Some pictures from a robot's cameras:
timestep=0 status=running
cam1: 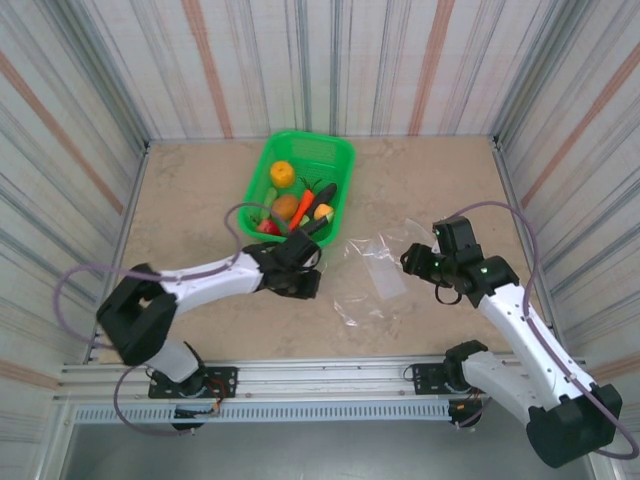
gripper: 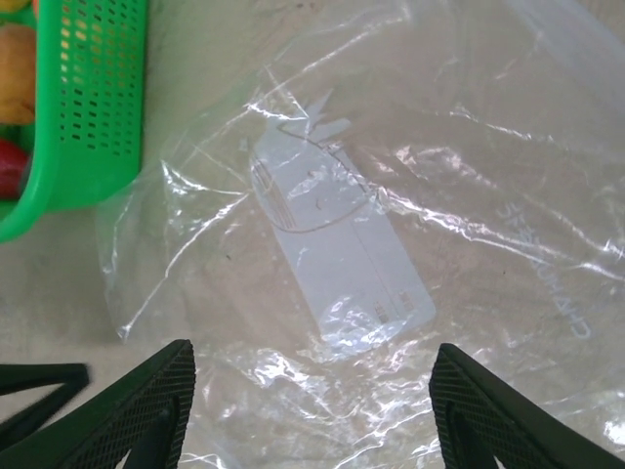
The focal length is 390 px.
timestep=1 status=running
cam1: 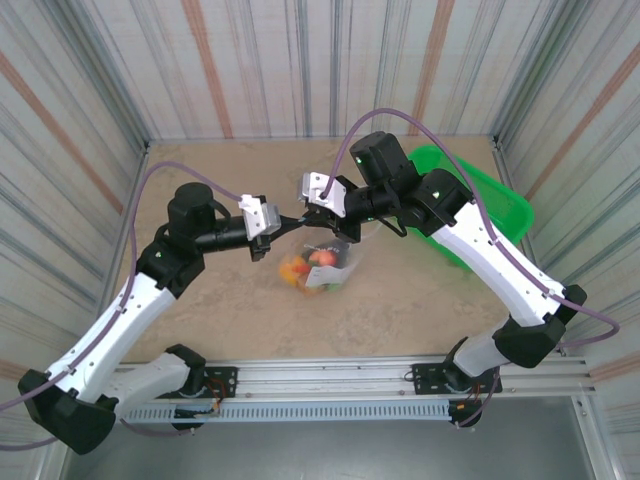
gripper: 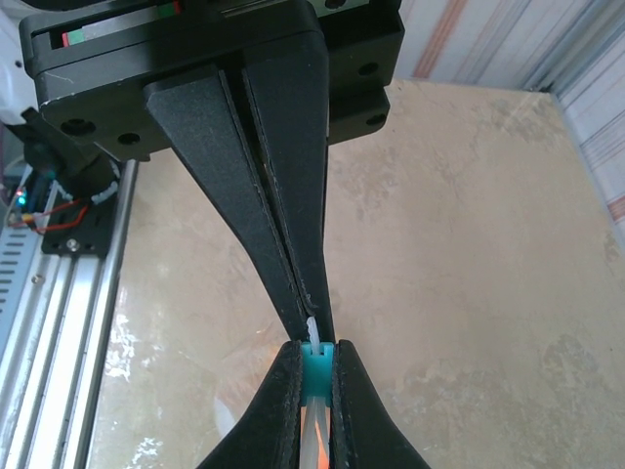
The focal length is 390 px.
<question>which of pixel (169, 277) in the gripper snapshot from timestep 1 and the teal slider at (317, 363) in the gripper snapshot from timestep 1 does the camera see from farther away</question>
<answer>pixel (169, 277) in the gripper snapshot from timestep 1</answer>
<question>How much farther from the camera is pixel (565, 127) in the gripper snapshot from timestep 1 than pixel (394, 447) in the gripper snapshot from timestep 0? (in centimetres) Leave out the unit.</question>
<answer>46.7</answer>
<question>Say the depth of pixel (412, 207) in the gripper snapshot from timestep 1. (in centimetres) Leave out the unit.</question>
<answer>55.1</answer>
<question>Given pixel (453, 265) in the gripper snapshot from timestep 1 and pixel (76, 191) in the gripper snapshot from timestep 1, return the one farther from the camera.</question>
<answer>pixel (453, 265) in the gripper snapshot from timestep 1</answer>
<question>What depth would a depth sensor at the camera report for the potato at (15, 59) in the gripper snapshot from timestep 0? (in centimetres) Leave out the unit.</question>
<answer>31.7</answer>
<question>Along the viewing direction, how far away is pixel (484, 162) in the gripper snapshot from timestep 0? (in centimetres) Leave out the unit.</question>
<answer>20.5</answer>
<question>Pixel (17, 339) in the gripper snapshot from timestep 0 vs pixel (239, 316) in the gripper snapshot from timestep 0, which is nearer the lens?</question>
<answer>pixel (239, 316) in the gripper snapshot from timestep 0</answer>
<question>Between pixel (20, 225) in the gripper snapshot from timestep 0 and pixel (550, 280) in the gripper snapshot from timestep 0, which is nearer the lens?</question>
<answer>pixel (550, 280) in the gripper snapshot from timestep 0</answer>
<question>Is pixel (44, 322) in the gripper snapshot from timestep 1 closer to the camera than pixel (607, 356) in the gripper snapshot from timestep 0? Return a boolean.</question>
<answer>False</answer>
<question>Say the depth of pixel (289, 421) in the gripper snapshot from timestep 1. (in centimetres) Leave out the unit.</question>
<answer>6.3</answer>
